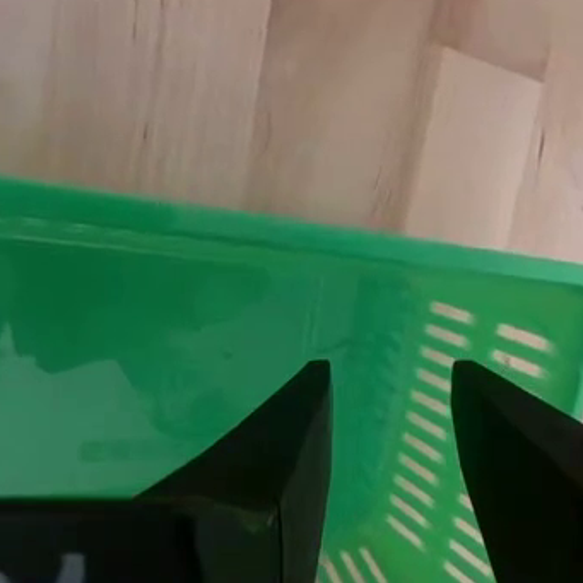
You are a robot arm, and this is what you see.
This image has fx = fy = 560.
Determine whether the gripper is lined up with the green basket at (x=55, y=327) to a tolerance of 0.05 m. no
